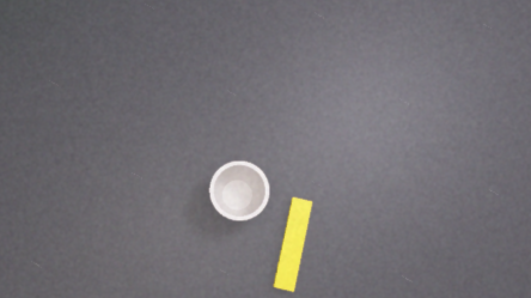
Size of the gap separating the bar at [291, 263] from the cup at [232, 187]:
4.0 cm
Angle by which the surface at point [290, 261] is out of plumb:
90 deg
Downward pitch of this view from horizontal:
77 deg
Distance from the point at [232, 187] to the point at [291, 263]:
12.2 cm
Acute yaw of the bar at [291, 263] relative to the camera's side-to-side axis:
78 deg
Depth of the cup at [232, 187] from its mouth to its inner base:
5.0 cm
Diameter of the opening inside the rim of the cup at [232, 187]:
6.2 cm
